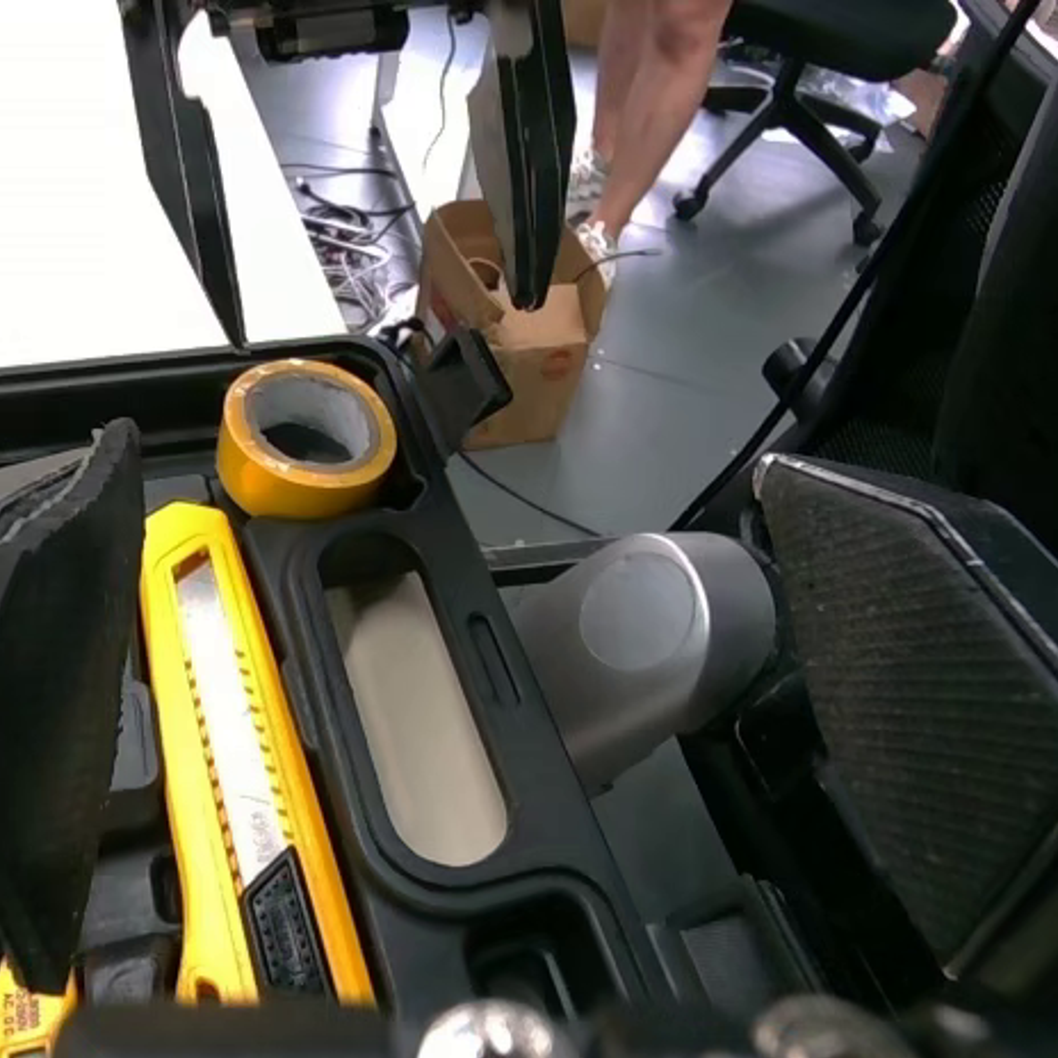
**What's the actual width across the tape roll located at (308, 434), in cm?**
Edge to edge, the tape roll located at (308, 434) spans 4.8 cm.

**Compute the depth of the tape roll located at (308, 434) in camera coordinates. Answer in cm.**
The tape roll located at (308, 434) sits 25.9 cm from the camera.

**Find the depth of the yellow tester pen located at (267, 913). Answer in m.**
The estimated depth of the yellow tester pen located at (267, 913) from the camera is 0.179 m.

